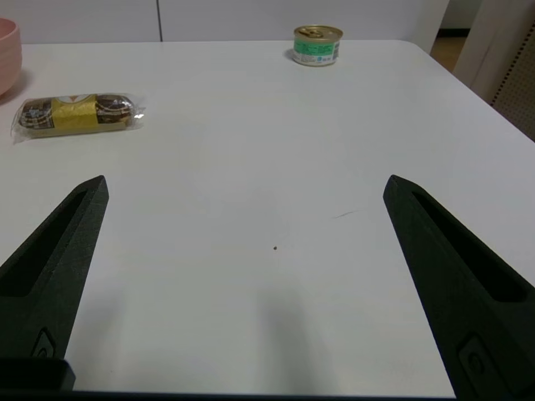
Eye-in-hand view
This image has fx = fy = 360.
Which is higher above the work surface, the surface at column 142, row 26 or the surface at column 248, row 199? the surface at column 142, row 26
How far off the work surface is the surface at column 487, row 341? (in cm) 12.2 cm
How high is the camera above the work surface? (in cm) 18.8 cm
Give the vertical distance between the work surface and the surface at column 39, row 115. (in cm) 2.4 cm
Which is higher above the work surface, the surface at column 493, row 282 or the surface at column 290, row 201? the surface at column 493, row 282
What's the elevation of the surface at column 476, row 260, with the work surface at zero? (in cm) 12.3 cm
